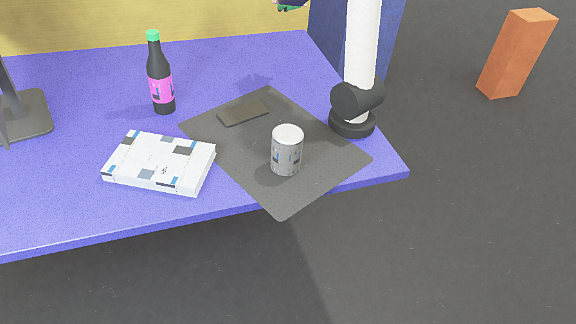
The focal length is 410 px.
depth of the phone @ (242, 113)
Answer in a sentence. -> Measured from the camera, the phone @ (242, 113) is 115.6 centimetres away.
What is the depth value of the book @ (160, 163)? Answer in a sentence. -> Seen from the camera, the book @ (160, 163) lies at a depth of 96.1 centimetres.
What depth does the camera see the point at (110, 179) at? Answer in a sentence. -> From the viewpoint of this photo, the point at (110, 179) is 94.5 centimetres away.
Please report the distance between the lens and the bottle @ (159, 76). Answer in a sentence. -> Relative to the camera, the bottle @ (159, 76) sits at a depth of 105.4 centimetres.
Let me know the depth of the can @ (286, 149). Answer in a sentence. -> The can @ (286, 149) lies at roughly 93.7 centimetres from the camera.
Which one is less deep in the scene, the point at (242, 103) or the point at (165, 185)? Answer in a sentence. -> The point at (242, 103) and the point at (165, 185) differ in depth, and the closer of them is the point at (165, 185).
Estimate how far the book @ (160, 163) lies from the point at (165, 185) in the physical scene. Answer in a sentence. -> The segment joining the point at (165, 185) and the book @ (160, 163) has a length of 6.6 centimetres.
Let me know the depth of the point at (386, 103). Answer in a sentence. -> The photo places the point at (386, 103) at a depth of 240.0 centimetres.
